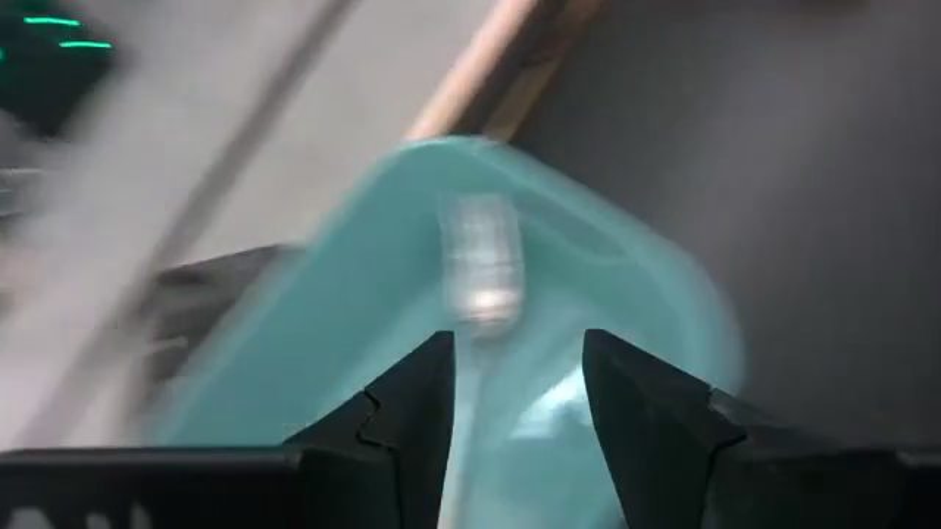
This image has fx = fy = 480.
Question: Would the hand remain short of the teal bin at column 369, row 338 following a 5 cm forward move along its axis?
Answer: yes

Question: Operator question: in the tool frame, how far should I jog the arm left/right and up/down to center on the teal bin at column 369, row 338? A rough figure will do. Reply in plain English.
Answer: Go 6 cm left and 6 cm down.

